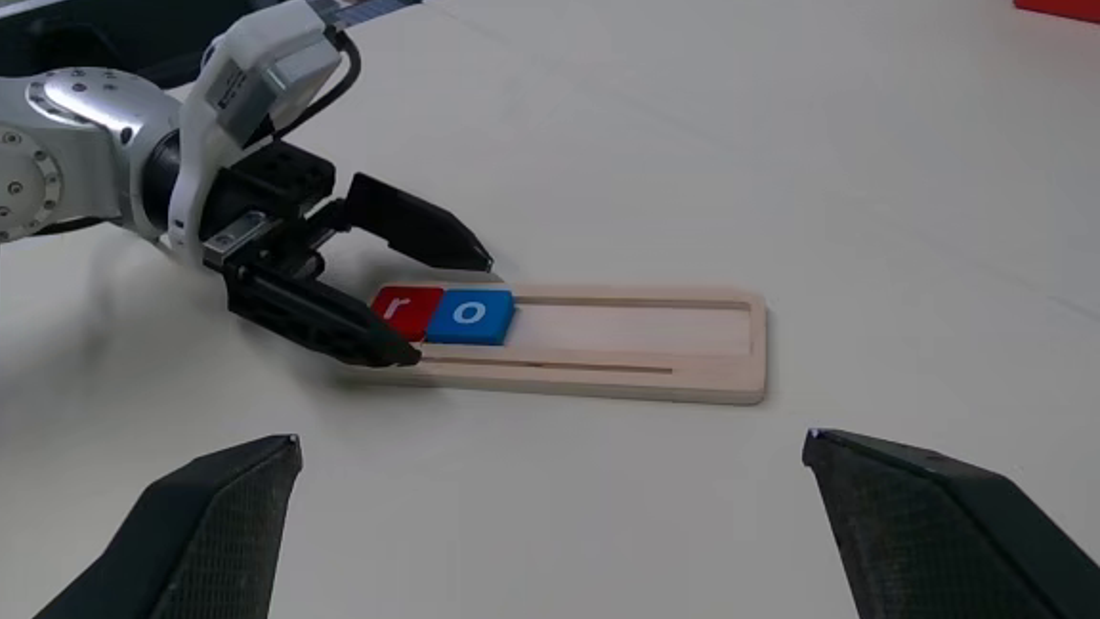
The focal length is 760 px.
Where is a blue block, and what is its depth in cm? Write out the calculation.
Location: (474, 316)
Endpoints: (432, 318), (510, 318)
Size in pixels = 510 - 432 = 78 px
Actual size ~ 3.2 cm
Depth = focal length * actual size / size in pixels = 760 * 3.2 / 78 = 31.2 cm
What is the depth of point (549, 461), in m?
0.245
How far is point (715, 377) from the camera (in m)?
0.257
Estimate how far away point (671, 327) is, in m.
0.285
